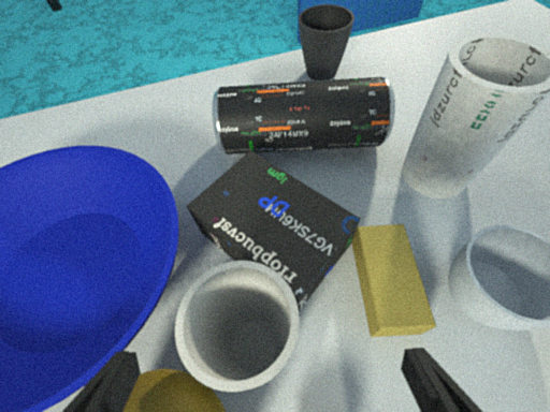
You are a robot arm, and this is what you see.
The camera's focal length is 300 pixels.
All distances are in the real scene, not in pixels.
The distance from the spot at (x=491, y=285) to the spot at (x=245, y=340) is 154 millimetres.
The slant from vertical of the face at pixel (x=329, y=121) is 31 degrees.
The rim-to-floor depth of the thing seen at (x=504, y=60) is 92 millimetres.
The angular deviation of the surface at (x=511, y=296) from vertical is 90 degrees.
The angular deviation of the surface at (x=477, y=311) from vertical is 9 degrees.
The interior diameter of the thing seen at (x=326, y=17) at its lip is 46 millimetres.
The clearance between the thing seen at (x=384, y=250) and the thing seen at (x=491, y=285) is 19 millimetres.
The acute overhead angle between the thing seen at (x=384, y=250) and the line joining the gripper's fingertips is 88 degrees.
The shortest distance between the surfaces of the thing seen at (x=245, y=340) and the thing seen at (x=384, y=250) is 47 millimetres.
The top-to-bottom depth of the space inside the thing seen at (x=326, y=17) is 50 millimetres.
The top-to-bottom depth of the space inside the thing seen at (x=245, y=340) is 71 millimetres.
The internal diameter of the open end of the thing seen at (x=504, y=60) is 45 millimetres.
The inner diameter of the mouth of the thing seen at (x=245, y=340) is 41 millimetres.
